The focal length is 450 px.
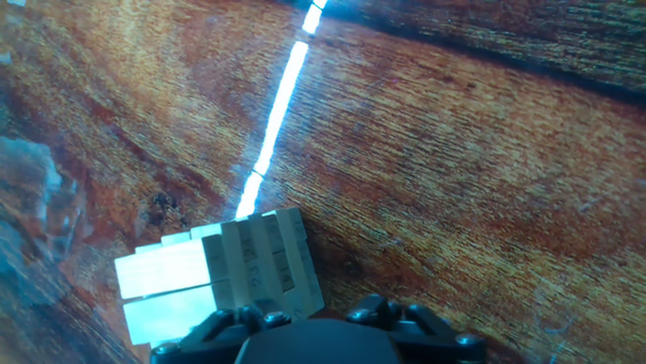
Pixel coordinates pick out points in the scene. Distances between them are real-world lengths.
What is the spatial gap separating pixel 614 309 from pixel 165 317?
0.810ft

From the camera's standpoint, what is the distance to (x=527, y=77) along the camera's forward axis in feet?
0.847

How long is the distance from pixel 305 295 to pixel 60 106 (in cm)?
35.2

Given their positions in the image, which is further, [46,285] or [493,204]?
[46,285]

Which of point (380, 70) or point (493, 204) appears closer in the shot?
point (493, 204)

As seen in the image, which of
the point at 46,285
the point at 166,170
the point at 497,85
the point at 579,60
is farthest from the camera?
the point at 46,285

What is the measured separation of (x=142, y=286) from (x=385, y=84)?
0.645 feet

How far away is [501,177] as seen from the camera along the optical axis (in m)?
0.267

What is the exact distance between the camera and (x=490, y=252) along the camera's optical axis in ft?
0.894

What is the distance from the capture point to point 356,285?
31.8 cm

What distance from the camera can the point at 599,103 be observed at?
241 millimetres

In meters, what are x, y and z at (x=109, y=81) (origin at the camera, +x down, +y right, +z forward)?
(-0.093, -0.209, 0.441)

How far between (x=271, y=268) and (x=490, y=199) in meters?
0.142

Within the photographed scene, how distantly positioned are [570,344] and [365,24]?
0.749 feet

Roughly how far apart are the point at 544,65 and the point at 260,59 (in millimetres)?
198

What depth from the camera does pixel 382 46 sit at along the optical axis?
30.0cm

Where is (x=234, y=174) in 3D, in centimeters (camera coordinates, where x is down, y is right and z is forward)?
(-0.3, -7.4, 36.8)

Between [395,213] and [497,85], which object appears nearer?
[497,85]

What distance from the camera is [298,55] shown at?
1.094 ft

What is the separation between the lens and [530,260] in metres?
0.261

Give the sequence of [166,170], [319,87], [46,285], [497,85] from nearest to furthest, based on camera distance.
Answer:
[497,85] → [319,87] → [166,170] → [46,285]

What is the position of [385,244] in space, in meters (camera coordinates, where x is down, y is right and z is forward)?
(0.044, 0.040, 0.306)

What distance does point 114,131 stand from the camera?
441 mm
